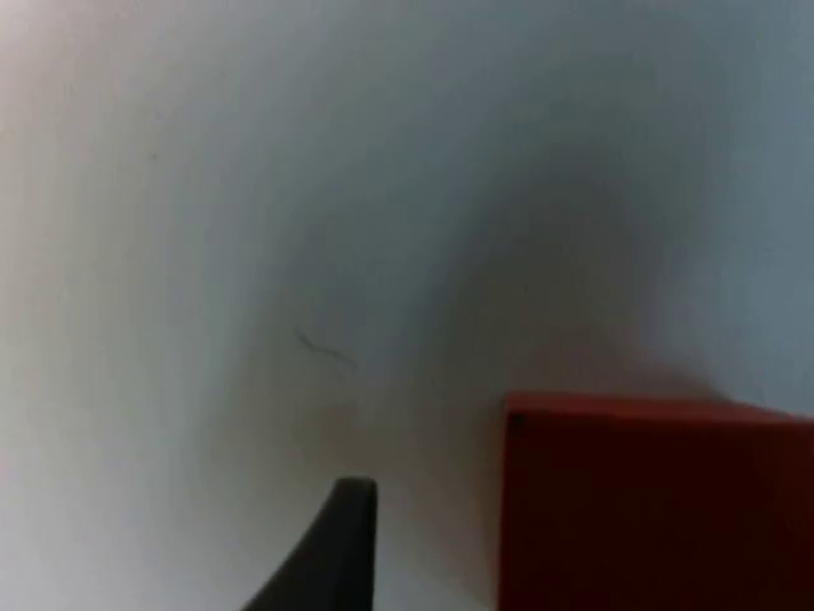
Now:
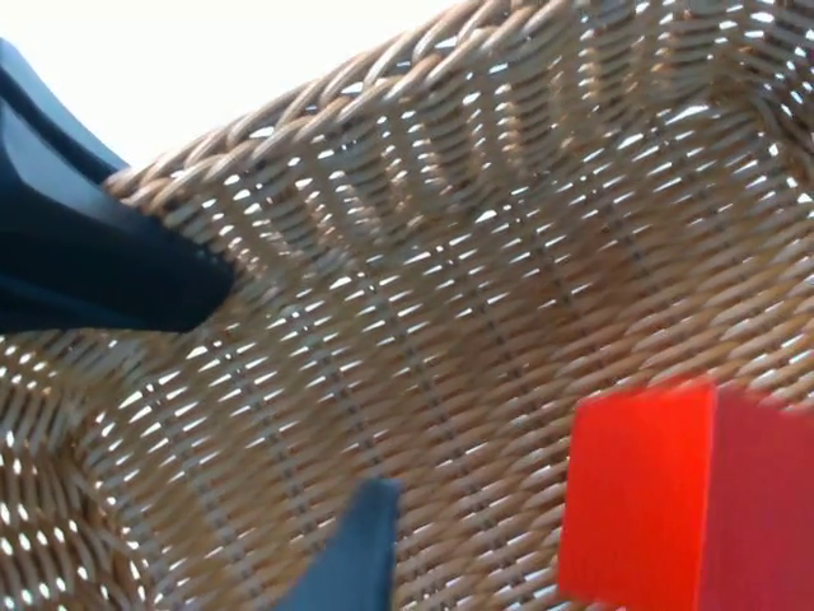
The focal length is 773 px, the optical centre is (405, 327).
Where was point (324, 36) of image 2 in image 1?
out of view
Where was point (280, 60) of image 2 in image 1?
out of view
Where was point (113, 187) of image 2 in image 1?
out of view
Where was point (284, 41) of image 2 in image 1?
out of view
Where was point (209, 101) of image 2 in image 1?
out of view
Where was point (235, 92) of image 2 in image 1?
out of view
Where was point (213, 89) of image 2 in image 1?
out of view
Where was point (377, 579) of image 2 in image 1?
on the gripper
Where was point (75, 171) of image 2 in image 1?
out of view
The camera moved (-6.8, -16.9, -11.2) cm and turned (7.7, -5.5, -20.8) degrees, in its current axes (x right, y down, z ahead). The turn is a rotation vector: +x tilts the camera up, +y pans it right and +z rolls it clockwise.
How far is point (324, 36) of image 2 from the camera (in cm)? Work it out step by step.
In image 1: out of view, so can't triangulate
Depth: about 36.3 cm
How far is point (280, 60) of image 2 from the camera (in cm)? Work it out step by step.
In image 1: out of view, so can't triangulate
Depth: about 36.5 cm
